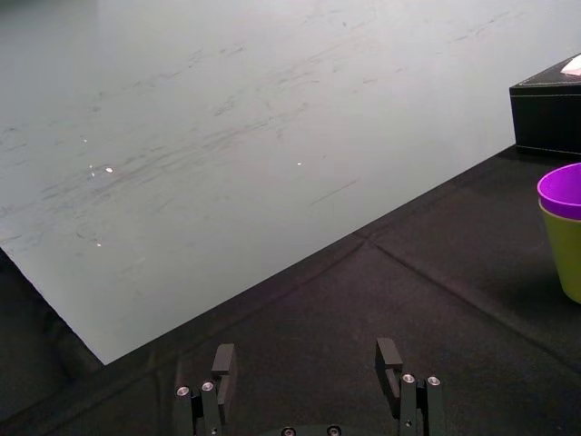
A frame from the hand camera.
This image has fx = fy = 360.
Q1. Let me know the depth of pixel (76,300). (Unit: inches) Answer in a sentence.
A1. Pixel (76,300) sits 26.3 in from the camera.

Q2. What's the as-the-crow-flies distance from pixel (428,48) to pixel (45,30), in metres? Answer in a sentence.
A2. The estimated distance from pixel (45,30) to pixel (428,48) is 0.693 m.

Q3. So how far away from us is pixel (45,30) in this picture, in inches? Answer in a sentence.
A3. Looking through the camera, pixel (45,30) is about 21.7 in away.

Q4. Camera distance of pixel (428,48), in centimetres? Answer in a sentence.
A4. From the lens, pixel (428,48) is about 74.4 cm away.

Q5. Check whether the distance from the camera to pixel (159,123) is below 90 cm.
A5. Yes.

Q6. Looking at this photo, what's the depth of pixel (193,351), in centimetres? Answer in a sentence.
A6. The camera is separated from pixel (193,351) by 48.5 cm.

